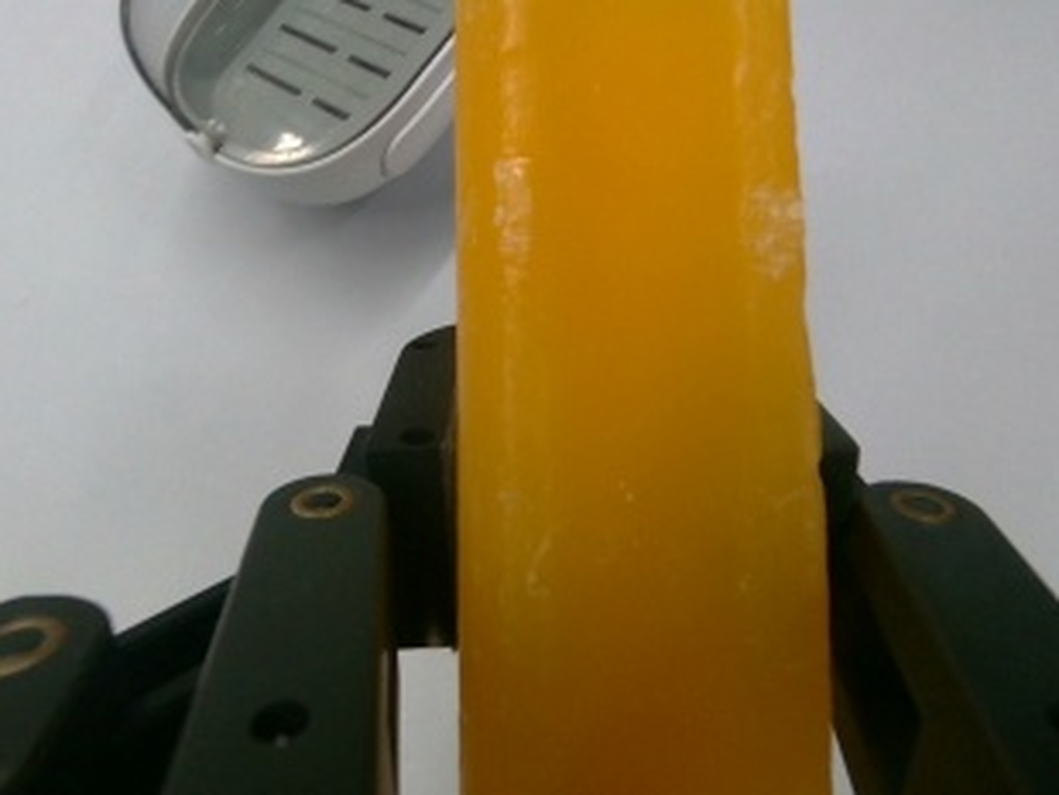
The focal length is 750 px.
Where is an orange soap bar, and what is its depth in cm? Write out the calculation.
Position in the image: (646, 587)
Opposite edges: (462, 409), (815, 406)
Span in pixels = sqrt((815 - 462)^2 + (409 - 406)^2) = 353 px
Physical span: about 3.5 cm
Depth = focal length * physical span / span in pixels = 750 * 3.5 / 353 = 7.4 cm
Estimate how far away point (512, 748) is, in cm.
6.9
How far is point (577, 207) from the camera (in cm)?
7.4
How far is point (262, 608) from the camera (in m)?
0.062
